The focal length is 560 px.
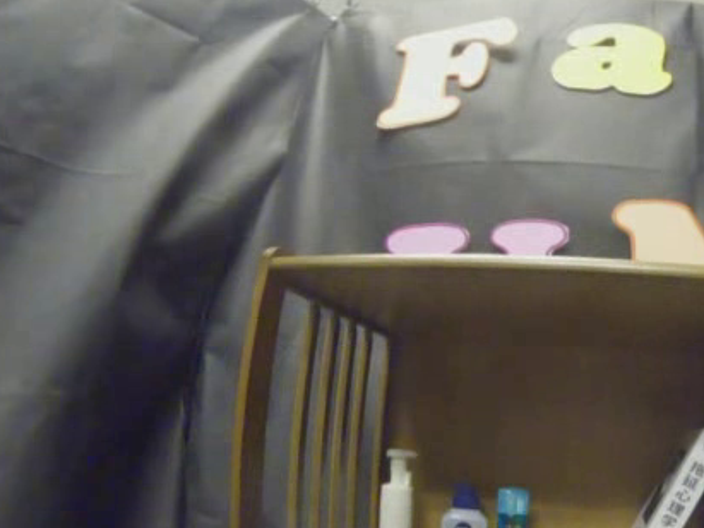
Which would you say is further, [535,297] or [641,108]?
[641,108]

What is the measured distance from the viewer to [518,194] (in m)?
0.952

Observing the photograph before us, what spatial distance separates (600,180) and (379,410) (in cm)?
57.1

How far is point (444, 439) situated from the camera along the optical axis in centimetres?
76.8

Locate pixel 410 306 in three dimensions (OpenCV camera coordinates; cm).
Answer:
(6.9, 5.7, 65.6)

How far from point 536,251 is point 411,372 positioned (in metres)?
0.304

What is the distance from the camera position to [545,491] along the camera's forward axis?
67.3 cm

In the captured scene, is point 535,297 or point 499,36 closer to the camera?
point 535,297

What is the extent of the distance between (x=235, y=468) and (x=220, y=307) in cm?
56.0

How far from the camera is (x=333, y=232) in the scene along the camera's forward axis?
106.8 centimetres

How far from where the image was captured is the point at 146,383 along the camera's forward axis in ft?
2.945

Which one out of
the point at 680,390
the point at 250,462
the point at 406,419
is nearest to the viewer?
the point at 250,462

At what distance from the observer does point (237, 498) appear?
1.595 feet

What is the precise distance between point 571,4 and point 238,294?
102.7 cm

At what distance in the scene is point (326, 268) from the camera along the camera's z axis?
565 millimetres

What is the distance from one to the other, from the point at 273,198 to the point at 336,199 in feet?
0.432

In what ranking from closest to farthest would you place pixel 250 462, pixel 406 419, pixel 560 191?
pixel 250 462
pixel 406 419
pixel 560 191

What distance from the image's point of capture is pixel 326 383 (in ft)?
2.147

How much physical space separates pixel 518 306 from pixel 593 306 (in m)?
0.084

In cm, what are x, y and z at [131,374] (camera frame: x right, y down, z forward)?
(-38.0, 16.8, 86.8)

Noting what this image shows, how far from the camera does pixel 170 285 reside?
0.953 meters

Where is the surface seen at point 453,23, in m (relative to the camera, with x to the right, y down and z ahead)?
(0.164, -0.681, 1.252)

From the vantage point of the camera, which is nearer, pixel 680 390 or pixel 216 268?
pixel 680 390
